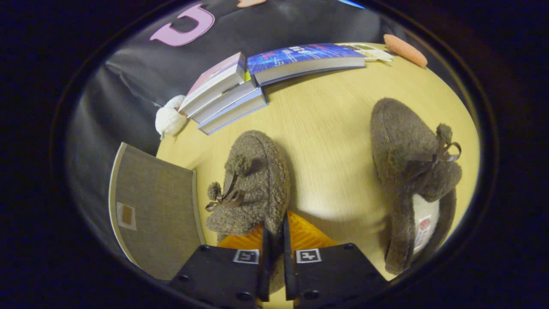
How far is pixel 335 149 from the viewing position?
0.173 m

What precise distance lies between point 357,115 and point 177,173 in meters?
0.330

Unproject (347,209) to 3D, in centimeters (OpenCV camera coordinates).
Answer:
(7.8, 6.4, 13.6)

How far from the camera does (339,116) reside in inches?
7.52

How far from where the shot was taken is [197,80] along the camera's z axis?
311 mm

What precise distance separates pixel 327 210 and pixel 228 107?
26.7cm

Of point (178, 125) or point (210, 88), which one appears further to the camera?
point (178, 125)

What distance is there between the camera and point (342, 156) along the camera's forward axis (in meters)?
0.165

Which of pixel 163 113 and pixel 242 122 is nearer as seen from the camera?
pixel 242 122

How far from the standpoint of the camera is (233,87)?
8.66 inches

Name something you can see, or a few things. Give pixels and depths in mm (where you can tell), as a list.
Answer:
- pale wood-grain desk (334, 128): 185 mm
- sponge (405, 50)
- grey woven fabric storage box (154, 206)

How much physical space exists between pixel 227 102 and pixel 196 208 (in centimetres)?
24.4

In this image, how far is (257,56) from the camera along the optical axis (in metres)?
0.273

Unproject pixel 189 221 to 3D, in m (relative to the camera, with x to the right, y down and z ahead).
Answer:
(-0.155, 0.123, 0.187)

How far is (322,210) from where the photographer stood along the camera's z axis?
0.146 meters

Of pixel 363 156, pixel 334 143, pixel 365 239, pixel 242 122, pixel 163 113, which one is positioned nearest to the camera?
pixel 365 239

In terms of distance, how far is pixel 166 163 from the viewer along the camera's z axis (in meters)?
0.196
